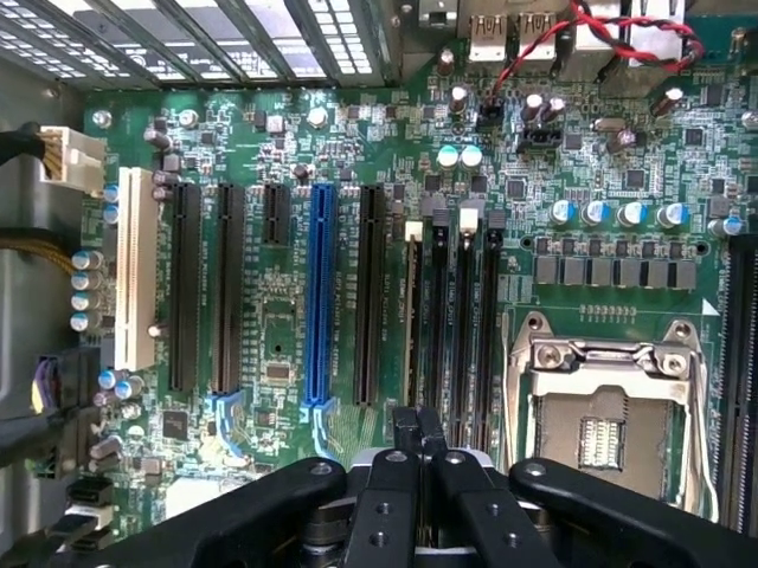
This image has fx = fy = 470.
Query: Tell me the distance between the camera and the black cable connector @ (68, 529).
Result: 19.7 cm
